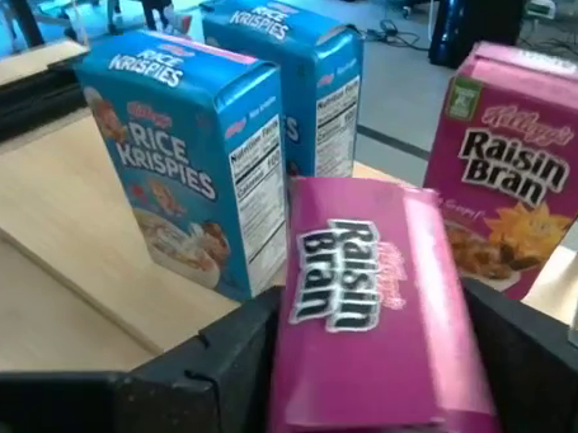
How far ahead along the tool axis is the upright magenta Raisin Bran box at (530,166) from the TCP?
7.2 centimeters
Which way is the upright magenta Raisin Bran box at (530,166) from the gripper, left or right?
Right
